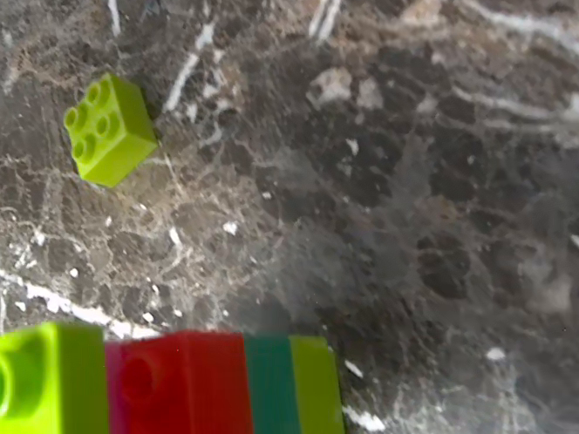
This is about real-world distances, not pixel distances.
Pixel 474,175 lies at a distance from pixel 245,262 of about 8cm.
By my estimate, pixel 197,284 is 23cm from the camera.
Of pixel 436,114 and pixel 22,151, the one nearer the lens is pixel 436,114.
